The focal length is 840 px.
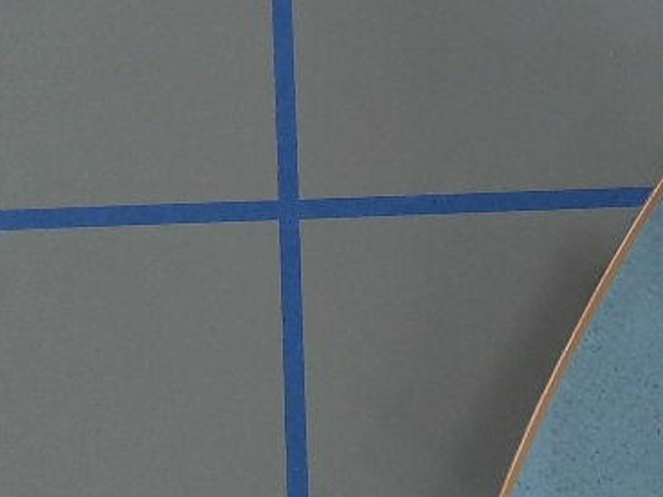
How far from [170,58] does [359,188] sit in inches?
4.56

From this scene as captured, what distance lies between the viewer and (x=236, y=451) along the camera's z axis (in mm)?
410

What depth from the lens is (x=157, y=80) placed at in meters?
0.435

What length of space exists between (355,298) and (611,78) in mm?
175

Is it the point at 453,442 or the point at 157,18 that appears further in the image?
the point at 157,18

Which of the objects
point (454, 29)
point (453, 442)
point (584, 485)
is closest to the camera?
point (584, 485)

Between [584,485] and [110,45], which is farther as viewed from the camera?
[110,45]

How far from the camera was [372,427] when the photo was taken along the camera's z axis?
16.09 inches

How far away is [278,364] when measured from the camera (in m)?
0.415

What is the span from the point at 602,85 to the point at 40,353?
31.1cm

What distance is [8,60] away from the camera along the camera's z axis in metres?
0.439

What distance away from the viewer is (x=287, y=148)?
16.84 inches

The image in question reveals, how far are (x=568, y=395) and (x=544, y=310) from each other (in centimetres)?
7.3

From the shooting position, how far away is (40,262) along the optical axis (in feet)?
1.396

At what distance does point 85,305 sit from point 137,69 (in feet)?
0.396

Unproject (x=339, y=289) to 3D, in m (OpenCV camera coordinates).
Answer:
(0.004, 0.020, 0.418)

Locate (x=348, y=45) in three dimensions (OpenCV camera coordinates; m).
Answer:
(0.009, -0.104, 0.433)

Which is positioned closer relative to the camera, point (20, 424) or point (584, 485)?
point (584, 485)

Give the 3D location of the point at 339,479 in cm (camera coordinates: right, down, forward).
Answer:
(0.4, 11.3, 40.6)

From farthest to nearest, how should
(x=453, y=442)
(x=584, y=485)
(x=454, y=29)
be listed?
(x=454, y=29)
(x=453, y=442)
(x=584, y=485)

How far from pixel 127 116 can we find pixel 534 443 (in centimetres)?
25.4

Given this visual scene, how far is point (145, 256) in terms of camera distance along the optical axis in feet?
1.390

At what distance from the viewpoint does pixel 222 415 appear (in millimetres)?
412
